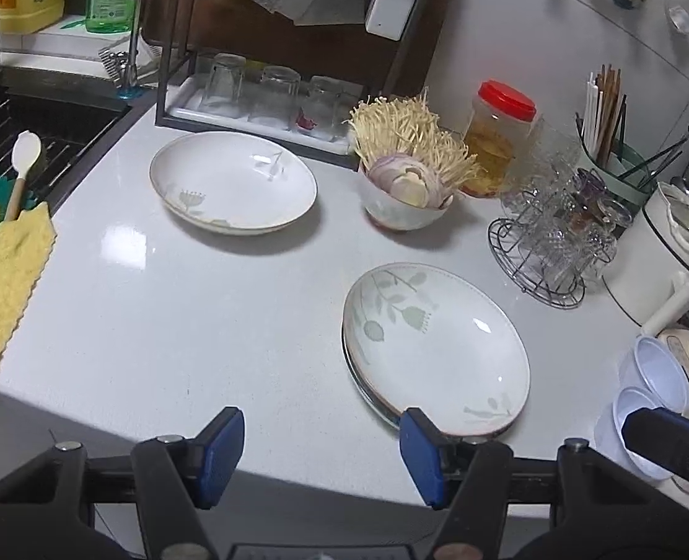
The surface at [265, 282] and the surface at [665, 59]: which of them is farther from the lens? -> As for the surface at [265, 282] and the surface at [665, 59], the farther away is the surface at [665, 59].
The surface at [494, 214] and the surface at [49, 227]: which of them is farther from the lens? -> As for the surface at [494, 214] and the surface at [49, 227], the farther away is the surface at [494, 214].
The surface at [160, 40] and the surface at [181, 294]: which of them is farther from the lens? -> As for the surface at [160, 40] and the surface at [181, 294], the farther away is the surface at [160, 40].
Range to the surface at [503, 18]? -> Measured from the camera, the surface at [503, 18] is 59.9 cm away.
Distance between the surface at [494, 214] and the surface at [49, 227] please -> The surface at [49, 227] lies at a distance from the surface at [494, 214] of about 60.5 cm.
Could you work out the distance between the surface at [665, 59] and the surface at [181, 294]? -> The segment joining the surface at [665, 59] and the surface at [181, 294] has a length of 82.6 cm.
